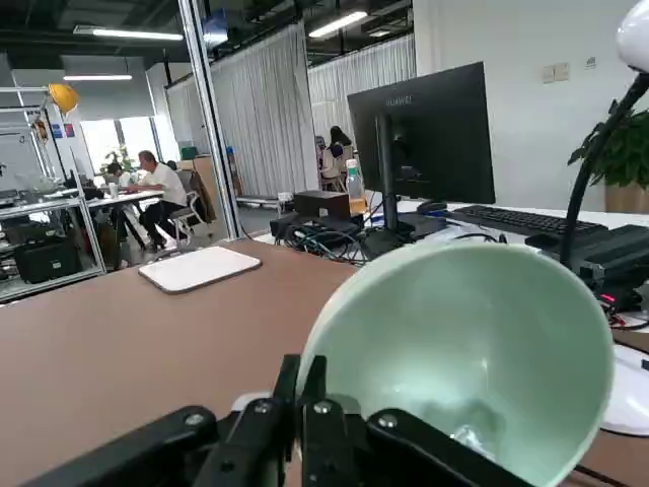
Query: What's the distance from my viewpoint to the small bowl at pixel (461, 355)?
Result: Roughly 19.6 cm.
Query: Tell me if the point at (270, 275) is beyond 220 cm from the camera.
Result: No
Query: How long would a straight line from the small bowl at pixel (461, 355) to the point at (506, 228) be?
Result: roughly 92.8 cm
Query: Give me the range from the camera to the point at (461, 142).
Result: It's about 94.6 cm away.
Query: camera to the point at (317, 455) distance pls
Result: Around 8.2 cm.
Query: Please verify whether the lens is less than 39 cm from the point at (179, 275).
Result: No
